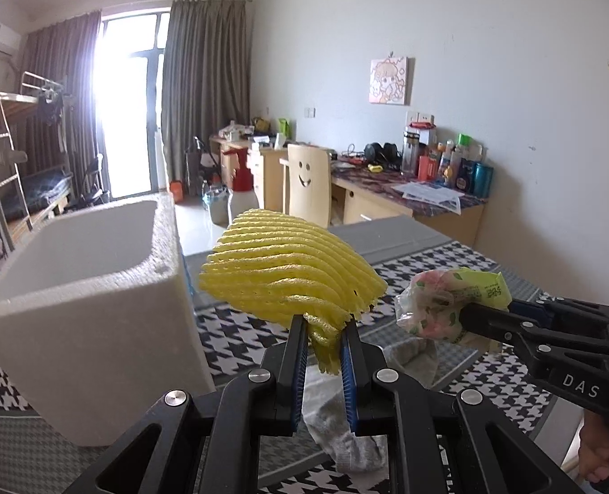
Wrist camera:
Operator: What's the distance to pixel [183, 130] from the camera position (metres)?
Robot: 3.087m.
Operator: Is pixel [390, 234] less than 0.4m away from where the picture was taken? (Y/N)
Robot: N.
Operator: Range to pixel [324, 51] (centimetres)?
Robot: 178.9cm.
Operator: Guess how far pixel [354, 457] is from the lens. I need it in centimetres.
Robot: 16.2cm.
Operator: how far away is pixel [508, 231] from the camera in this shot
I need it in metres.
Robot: 0.973m.
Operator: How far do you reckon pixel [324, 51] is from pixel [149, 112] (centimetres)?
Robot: 244.6cm.
